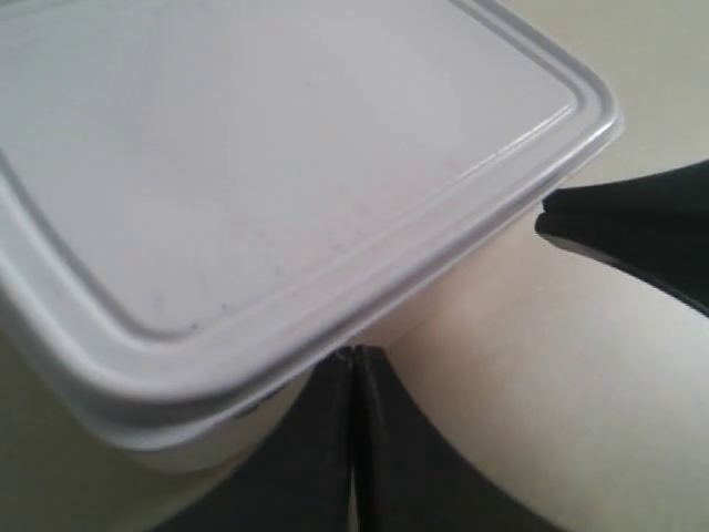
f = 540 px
Prompt: How far away does the surface at [229, 348] sit from the point where this was shot? No need to be exact.
Response: Measured from the camera, the surface at [229, 348] is 108 mm away.

Prompt: Which one's nearer, the surface at [74, 299] or the surface at [483, 264]?
Response: Of the surface at [74, 299] and the surface at [483, 264], the shallower in depth is the surface at [74, 299].

Prompt: Checking: how far is the surface at [341, 233] from my camera right now? No need to be exact.
Response: The scene depth at the surface at [341, 233] is 130 mm.

Prompt: Give me the depth of the surface at [340, 210]. No need to be exact.
Response: The distance from the camera to the surface at [340, 210] is 135 mm.

